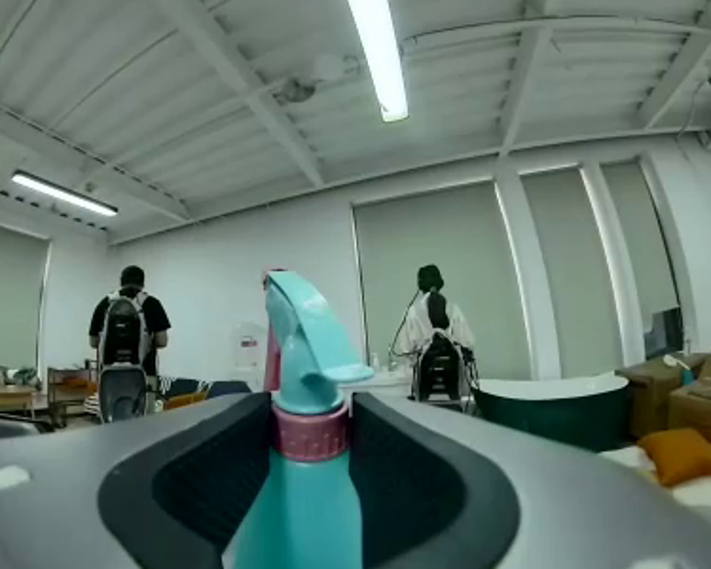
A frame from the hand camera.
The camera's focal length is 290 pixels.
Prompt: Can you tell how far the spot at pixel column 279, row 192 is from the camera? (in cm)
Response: It's about 293.6cm away.

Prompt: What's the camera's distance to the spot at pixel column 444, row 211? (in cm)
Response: It's 280.9cm away.

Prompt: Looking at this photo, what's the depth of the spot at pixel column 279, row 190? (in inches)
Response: Its depth is about 115.6in.

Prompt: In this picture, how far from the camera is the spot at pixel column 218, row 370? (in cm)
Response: The camera is 302.3cm from the spot at pixel column 218, row 370.

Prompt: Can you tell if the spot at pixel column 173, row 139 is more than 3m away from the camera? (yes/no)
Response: No

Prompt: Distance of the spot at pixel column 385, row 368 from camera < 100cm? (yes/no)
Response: No

